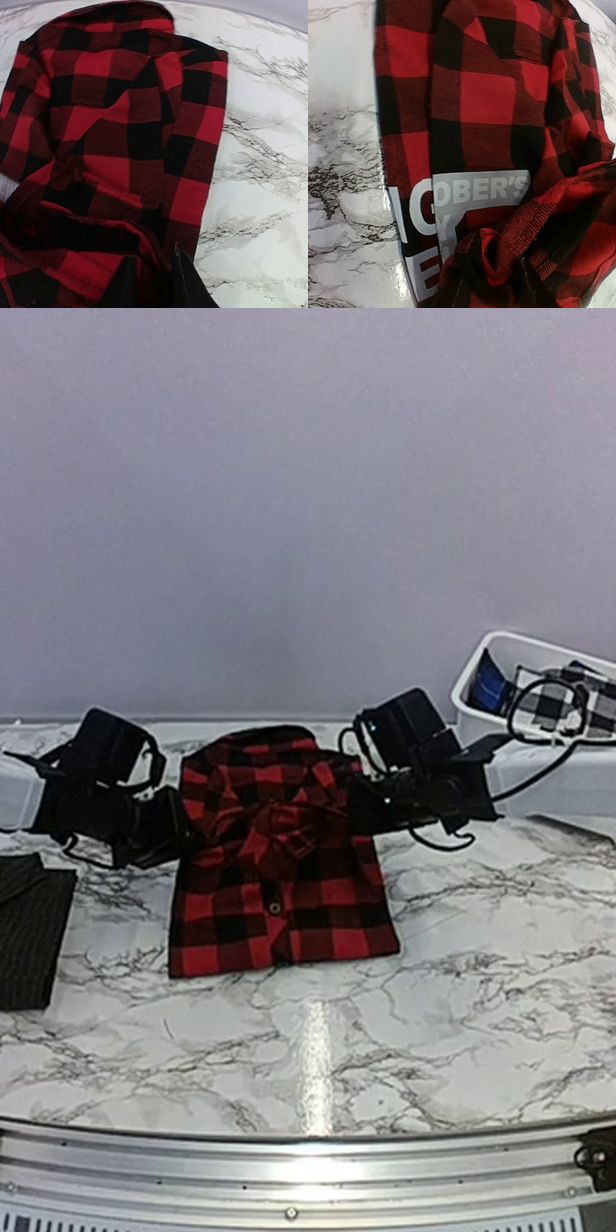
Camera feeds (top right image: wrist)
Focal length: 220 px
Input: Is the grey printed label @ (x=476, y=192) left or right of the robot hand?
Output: left
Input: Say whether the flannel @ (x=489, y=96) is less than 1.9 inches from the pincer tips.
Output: no
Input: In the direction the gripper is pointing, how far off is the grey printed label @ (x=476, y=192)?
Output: 6.2 centimetres
